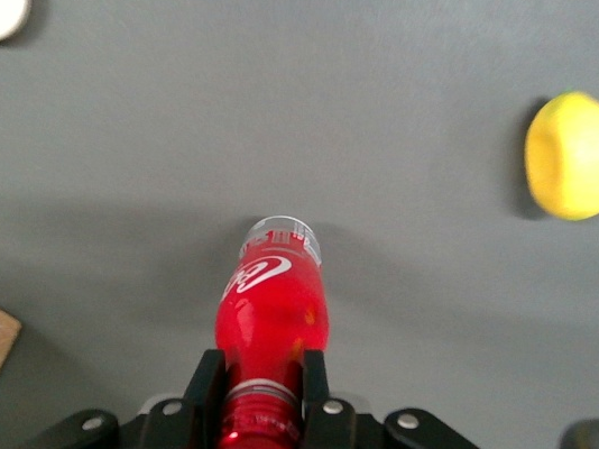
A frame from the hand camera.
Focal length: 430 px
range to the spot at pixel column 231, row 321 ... 165 mm
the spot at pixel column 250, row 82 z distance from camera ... 310 mm
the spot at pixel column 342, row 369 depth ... 371 mm
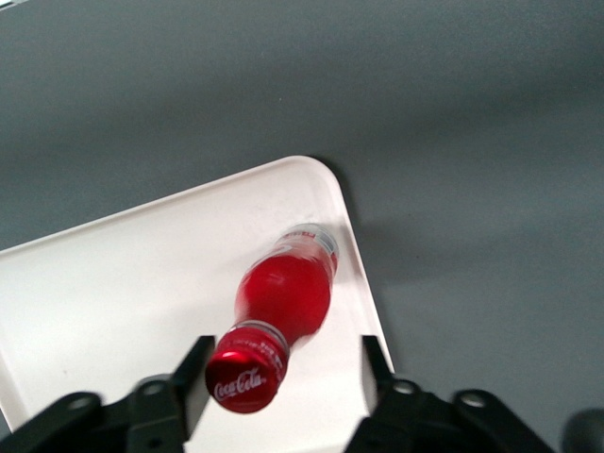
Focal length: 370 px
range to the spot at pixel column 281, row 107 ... 287 mm
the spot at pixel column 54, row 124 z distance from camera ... 307 mm
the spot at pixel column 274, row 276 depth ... 181 mm
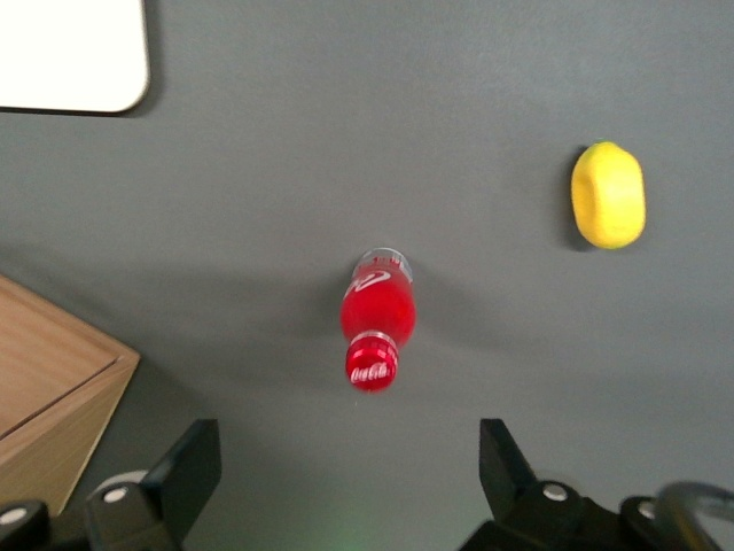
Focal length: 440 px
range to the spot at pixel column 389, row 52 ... 355 mm
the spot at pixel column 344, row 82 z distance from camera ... 362 mm
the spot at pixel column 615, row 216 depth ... 334 mm
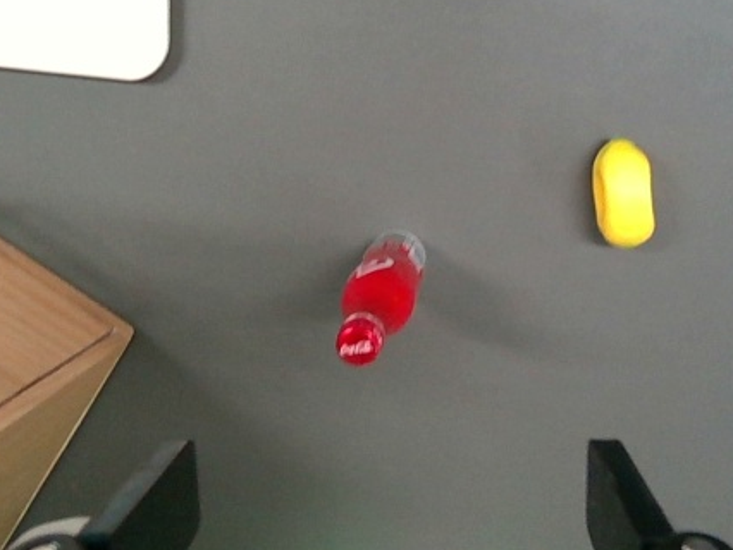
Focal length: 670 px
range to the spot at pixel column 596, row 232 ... 542 mm
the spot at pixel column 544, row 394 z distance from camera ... 594 mm
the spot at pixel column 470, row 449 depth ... 621 mm
